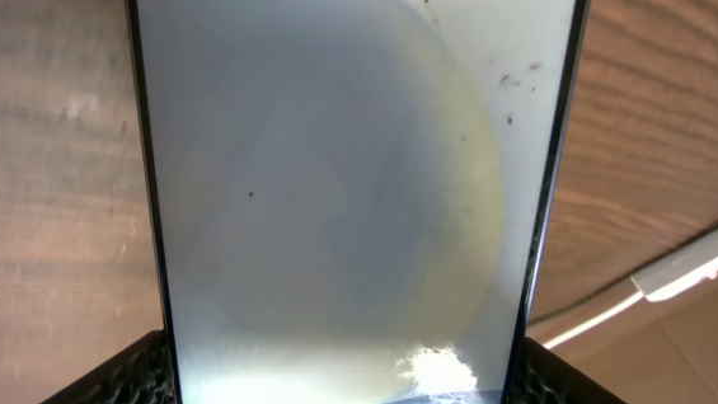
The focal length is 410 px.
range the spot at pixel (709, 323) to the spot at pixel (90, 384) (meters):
0.903
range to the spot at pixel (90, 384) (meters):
0.066
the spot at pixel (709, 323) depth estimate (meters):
0.692
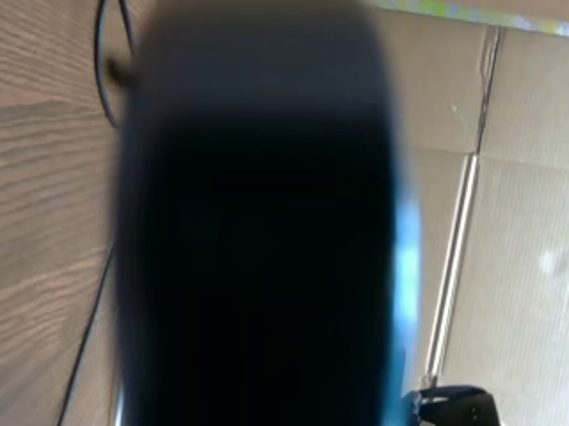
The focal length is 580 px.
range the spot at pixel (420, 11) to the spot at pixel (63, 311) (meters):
0.763
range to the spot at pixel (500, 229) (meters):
0.990
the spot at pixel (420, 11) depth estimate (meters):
0.951
